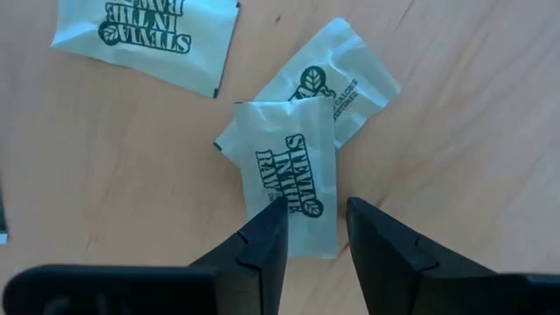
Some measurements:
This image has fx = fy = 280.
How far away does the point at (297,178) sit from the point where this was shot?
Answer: 102 millimeters
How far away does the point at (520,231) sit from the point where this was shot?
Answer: 103 millimeters
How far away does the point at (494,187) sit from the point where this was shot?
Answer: 101 millimeters
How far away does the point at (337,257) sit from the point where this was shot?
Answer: 111 millimeters
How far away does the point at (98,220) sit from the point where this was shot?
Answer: 116 millimeters
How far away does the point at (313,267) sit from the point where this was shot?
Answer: 113 millimeters
